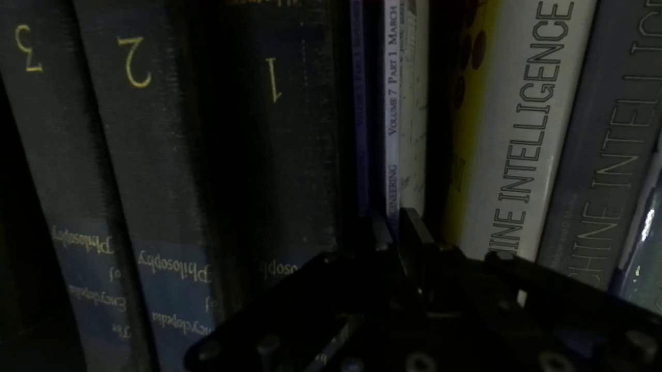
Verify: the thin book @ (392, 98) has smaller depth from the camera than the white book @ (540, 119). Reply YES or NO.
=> YES
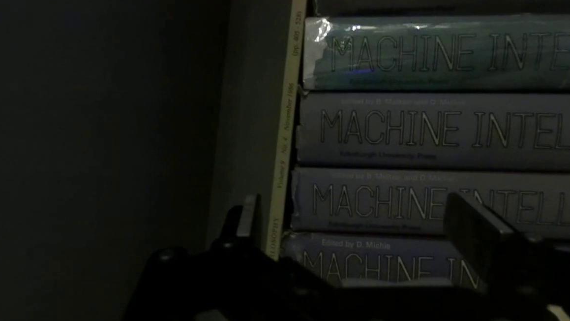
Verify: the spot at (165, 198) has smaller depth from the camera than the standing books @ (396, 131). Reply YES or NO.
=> NO
